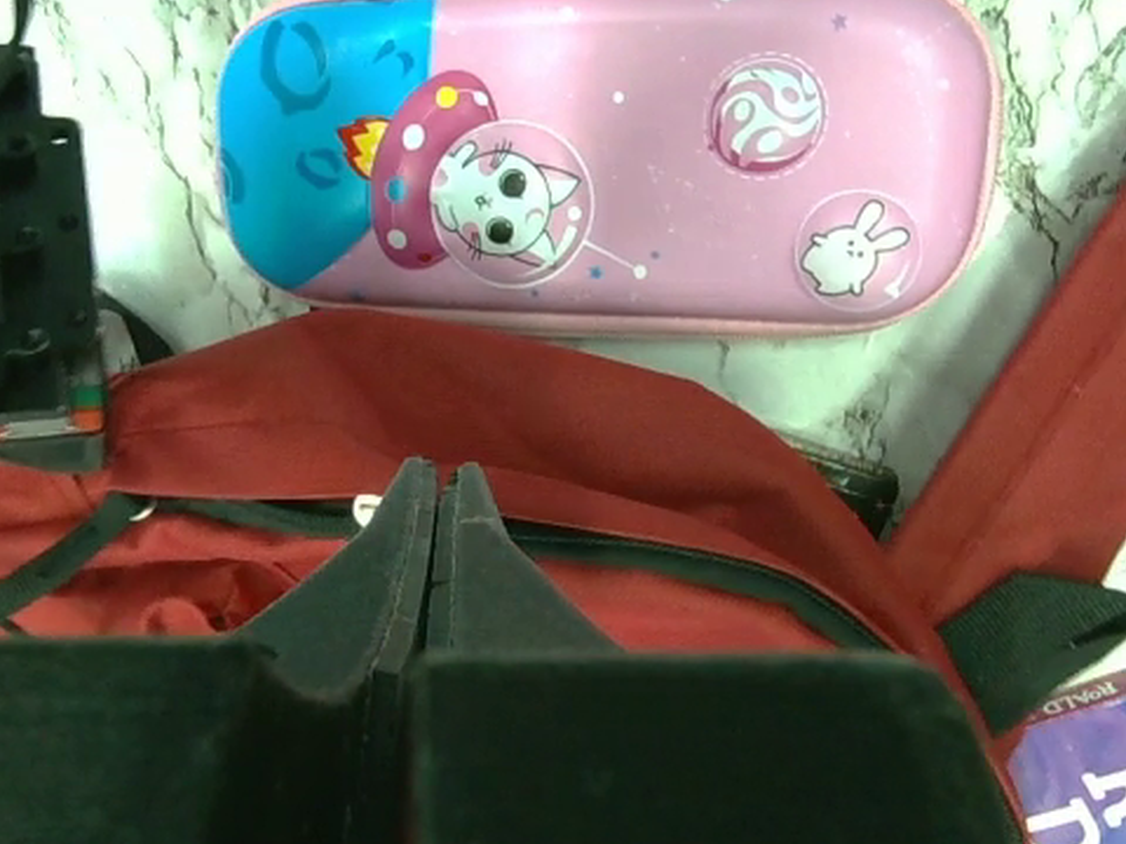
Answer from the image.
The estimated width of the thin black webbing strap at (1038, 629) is 0.046 metres.
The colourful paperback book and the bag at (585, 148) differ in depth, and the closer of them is the bag.
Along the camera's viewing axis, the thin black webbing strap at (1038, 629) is 0.266 metres out.
